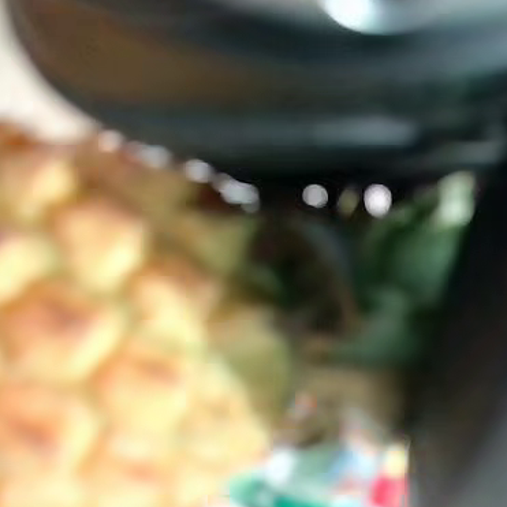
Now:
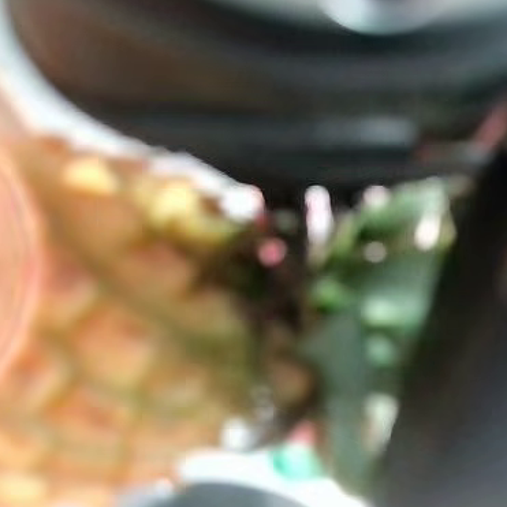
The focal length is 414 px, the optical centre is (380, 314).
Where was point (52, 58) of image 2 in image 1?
on the gripper
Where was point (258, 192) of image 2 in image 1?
on the gripper
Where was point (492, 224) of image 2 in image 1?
on the gripper
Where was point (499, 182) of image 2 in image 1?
on the gripper
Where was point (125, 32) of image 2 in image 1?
on the gripper
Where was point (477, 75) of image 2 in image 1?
on the gripper
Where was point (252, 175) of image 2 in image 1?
on the gripper
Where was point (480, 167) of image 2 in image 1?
on the gripper
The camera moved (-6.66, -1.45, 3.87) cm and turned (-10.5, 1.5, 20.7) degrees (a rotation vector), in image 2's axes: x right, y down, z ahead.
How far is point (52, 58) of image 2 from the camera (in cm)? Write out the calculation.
Same point in image 1: it moves with the camera, so can't triangulate
Estimated depth: about 4.7 cm
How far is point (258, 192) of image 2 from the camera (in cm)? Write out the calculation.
Same point in image 1: it moves with the camera, so can't triangulate
Estimated depth: about 8.6 cm
